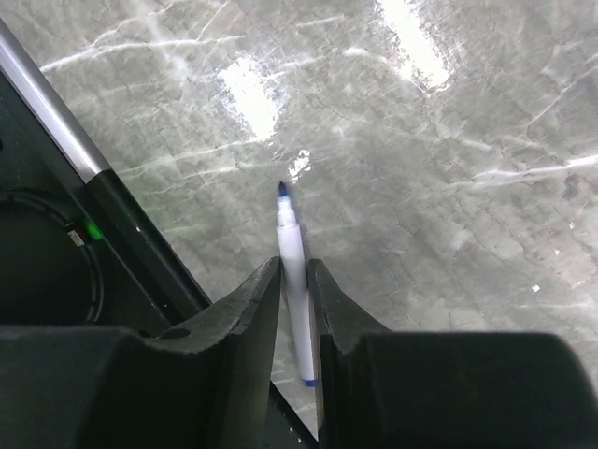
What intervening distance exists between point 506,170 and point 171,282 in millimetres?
143

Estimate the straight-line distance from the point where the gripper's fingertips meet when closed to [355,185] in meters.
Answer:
0.04

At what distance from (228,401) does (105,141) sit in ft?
0.44

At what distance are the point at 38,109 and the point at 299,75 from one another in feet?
0.37

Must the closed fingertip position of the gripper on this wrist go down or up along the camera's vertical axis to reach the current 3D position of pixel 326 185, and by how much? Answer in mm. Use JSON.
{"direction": "up", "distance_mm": 33}

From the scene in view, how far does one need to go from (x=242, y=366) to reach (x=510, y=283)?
115 millimetres

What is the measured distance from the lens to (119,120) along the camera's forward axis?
0.491ft

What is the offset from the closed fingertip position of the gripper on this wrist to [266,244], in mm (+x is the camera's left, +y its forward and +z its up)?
(11, 3, 9)

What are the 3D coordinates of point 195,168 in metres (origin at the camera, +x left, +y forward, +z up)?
(0.045, 0.149, 0.022)

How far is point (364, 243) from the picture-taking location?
0.476 ft

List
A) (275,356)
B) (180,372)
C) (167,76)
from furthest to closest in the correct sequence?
(275,356) → (167,76) → (180,372)

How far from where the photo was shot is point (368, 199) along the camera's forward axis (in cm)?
14.0

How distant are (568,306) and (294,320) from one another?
10.6cm

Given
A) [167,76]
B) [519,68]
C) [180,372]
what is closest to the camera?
[180,372]

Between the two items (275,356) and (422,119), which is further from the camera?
(275,356)

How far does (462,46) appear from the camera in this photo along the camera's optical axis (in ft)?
0.40

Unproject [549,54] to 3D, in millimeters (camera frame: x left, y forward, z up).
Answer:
(-79, 118, 54)

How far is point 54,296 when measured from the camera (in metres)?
0.14

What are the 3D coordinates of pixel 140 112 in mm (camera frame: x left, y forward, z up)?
(67, 147, 44)

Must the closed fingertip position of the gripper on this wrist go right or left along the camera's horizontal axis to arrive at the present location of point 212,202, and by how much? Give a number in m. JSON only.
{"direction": "left", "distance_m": 0.033}

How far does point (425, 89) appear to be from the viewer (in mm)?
127

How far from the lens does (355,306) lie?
0.312 feet

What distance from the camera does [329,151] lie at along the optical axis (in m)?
0.14

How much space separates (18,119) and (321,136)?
12.6 centimetres

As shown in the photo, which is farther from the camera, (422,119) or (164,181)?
(164,181)

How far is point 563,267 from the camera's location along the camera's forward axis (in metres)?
0.13
